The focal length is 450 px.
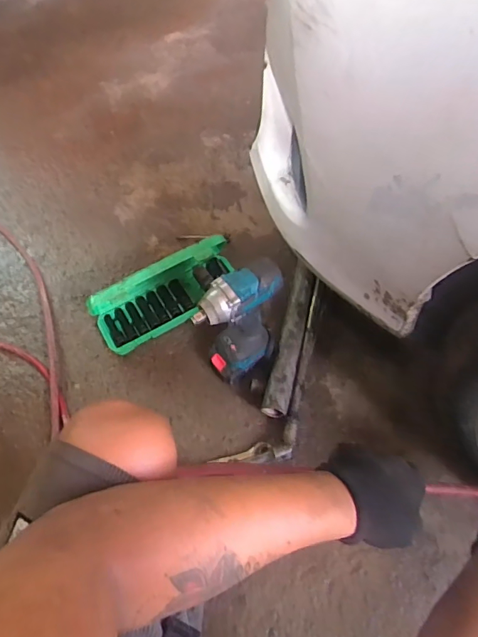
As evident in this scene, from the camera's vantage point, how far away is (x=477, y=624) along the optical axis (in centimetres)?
41.8

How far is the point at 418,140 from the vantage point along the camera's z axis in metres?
0.364

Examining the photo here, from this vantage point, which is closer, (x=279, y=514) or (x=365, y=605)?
(x=279, y=514)

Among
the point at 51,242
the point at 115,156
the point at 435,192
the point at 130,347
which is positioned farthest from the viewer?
the point at 115,156

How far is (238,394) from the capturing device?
0.796m

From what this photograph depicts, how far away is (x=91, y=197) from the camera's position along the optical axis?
1.099 m

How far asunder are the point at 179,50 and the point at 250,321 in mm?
1067

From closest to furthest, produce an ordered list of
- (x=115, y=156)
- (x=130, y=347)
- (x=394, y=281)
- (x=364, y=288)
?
(x=394, y=281) < (x=364, y=288) < (x=130, y=347) < (x=115, y=156)

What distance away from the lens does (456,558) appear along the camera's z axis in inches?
25.08

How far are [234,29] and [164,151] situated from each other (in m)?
0.577

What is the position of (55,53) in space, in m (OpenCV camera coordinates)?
(-0.588, -0.849, 1.436)

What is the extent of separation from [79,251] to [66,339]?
0.233 meters

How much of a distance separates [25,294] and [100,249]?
7.22 inches

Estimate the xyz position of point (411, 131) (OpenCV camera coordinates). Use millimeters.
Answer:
(142, -154, 368)

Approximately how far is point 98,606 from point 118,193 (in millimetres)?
1001

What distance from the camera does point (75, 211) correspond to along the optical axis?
107.6cm

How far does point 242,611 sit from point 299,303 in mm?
498

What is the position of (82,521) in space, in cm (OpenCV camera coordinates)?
(-9.6, 12.5, 27.6)

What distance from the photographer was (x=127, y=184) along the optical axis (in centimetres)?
111.4

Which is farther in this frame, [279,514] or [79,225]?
[79,225]

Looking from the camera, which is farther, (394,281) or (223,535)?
(394,281)

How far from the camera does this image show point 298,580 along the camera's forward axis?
64.4 cm

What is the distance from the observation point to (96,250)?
1.006m
